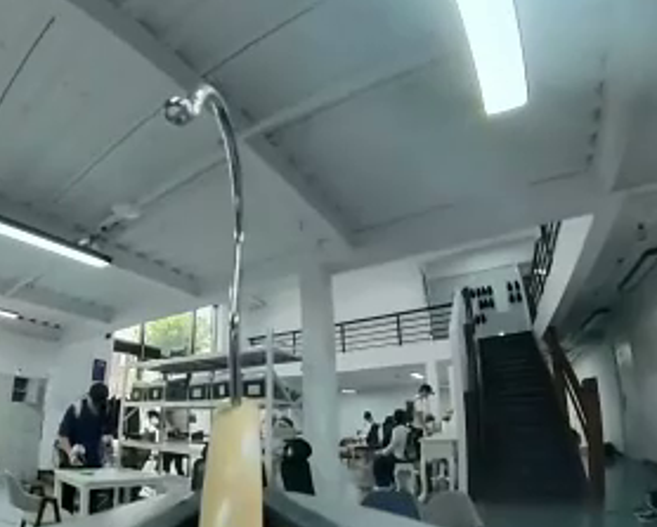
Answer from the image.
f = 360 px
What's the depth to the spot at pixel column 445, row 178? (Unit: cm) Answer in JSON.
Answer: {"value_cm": 258.0}
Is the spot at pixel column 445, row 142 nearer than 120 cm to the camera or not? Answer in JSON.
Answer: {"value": false}
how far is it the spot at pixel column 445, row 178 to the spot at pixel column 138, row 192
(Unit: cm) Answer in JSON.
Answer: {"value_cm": 218.7}
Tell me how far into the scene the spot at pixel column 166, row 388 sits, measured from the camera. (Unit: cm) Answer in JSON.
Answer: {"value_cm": 302.6}
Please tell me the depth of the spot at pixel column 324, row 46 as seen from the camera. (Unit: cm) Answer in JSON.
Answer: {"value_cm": 159.2}
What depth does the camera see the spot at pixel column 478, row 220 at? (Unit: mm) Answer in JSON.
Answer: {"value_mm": 2781}
